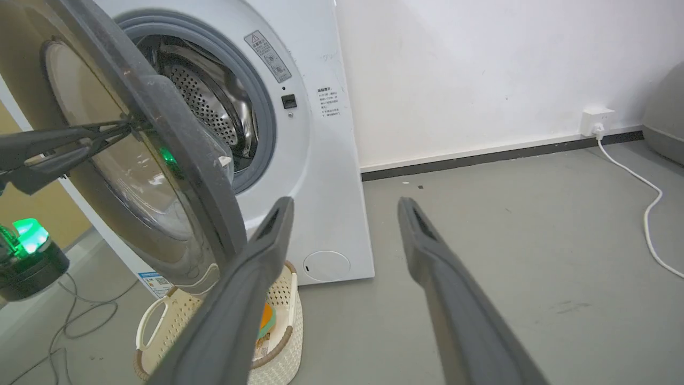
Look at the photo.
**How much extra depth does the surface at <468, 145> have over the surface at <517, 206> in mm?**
190 mm

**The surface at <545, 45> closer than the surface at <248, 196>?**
no

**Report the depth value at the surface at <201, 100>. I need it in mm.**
827 mm

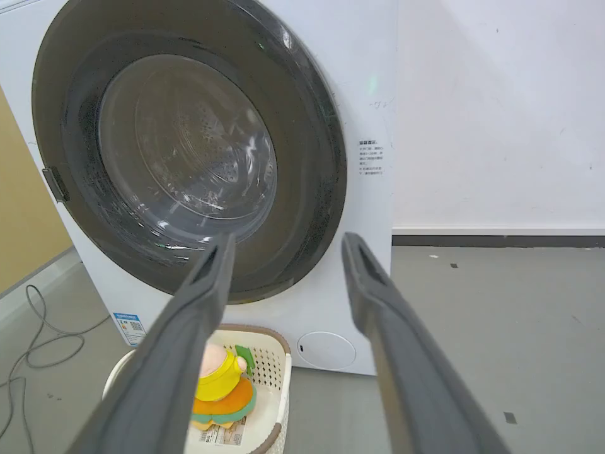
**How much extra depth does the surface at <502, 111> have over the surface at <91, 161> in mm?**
329 mm

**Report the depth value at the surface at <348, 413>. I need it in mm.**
594 mm

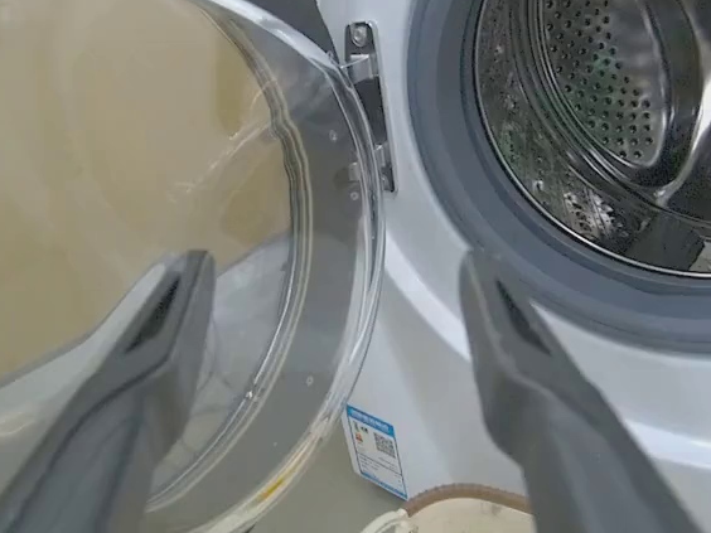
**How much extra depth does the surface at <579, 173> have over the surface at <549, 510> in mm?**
710 mm

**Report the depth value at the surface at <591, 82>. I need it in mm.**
771 mm

